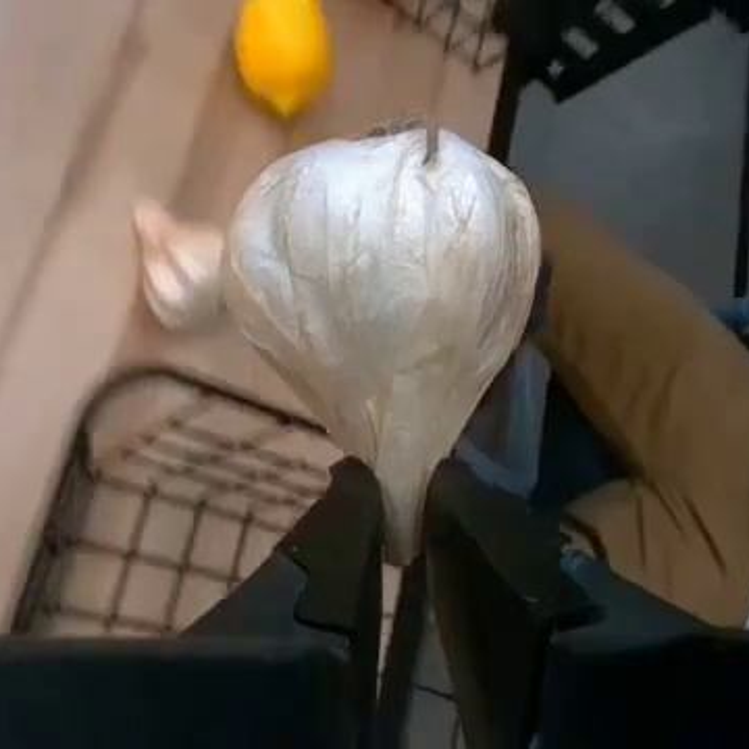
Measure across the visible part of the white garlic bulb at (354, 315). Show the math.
Actual size ≈ 4.4 cm
Edges: (228, 254), (490, 380)
Apparent size = √((490 − 228)² + (380 − 254)²) = 291 px
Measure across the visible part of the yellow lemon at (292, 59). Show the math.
Actual size ≈ 4.6 cm
Edges: (238, 59), (329, 59)
Apparent size = 329 − 238 = 91 px
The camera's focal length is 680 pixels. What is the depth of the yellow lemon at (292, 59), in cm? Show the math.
Depth = focal length × actual size / apparent size = 680 × 4.6 / 91 = 34.4 cm
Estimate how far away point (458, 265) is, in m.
0.092
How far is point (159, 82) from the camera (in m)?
0.341
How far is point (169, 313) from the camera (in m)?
0.303
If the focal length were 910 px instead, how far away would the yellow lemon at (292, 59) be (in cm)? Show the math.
Depth = focal length × actual size / apparent size = 910 × 4.6 / 91 = 46.0 cm
